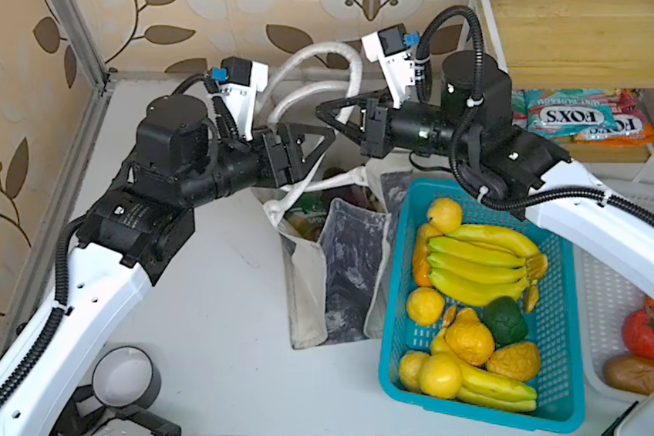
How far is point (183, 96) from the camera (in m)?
0.551
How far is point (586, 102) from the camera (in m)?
0.898
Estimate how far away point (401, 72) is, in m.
0.652
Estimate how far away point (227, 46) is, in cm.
119.7
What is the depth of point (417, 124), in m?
0.637
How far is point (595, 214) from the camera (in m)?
0.520
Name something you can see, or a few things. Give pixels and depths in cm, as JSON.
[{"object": "green bell pepper", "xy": [504, 316], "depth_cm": 83.3}, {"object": "small yellow lemon", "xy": [425, 306], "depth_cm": 85.6}]
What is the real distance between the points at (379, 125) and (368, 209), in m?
0.123
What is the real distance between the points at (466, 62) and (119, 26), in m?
0.839
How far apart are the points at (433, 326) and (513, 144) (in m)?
0.402
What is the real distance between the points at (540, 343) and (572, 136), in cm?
32.0
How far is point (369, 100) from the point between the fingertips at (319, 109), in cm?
7.9
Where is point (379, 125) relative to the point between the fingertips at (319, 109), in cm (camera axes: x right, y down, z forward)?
6.8, 2.0, -7.5
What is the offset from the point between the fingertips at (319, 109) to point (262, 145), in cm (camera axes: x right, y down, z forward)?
-5.7, 4.2, -10.9
